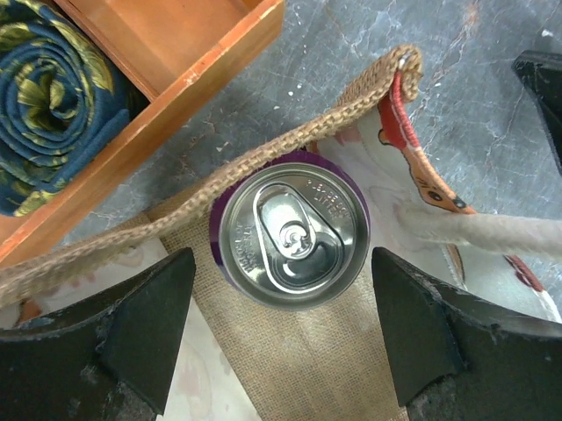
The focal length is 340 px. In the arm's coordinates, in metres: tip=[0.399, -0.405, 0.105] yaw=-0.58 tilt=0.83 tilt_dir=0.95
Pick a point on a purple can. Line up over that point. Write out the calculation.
Purple can: at (290, 227)
Where the gripper would land: (280, 254)
Offset right in the image ≈ 0.002 m
Offset up in the image ≈ 0.015 m
Image right, in the arm's axes = (cos(yaw), sin(yaw)) = (cos(-0.58), sin(-0.58)) = (0.836, -0.548)
Image up, in the arm's axes = (-sin(yaw), cos(yaw)) = (0.548, 0.836)
Move = offset right * image right + offset up * image up = 0.002 * (0.836, -0.548) + 0.015 * (0.548, 0.836) = (0.010, 0.011) m
New position = tip + move = (0.399, -0.405) + (0.010, 0.011) = (0.409, -0.394) m
Length of the move = sqrt(0.010^2 + 0.011^2) = 0.015 m
Lined up before the move (within 0.02 m)? 0.015 < 0.02, so yes
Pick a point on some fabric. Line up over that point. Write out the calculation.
Fabric: at (65, 98)
Where the gripper would land: (280, 254)
Offset right in the image ≈ -0.118 m
Offset up in the image ≈ 0.079 m
Image right, in the arm's axes = (cos(yaw), sin(yaw)) = (cos(-0.58), sin(-0.58)) = (0.836, -0.548)
Image up, in the arm's axes = (-sin(yaw), cos(yaw)) = (0.548, 0.836)
Move = offset right * image right + offset up * image up = -0.118 * (0.836, -0.548) + 0.079 * (0.548, 0.836) = (-0.055, 0.131) m
New position = tip + move = (0.399, -0.405) + (-0.055, 0.131) = (0.344, -0.274) m
Length of the move = sqrt((-0.055)^2 + 0.131^2) = 0.142 m
Lined up before the move (within 0.02 m)? 0.142 >= 0.02, so no
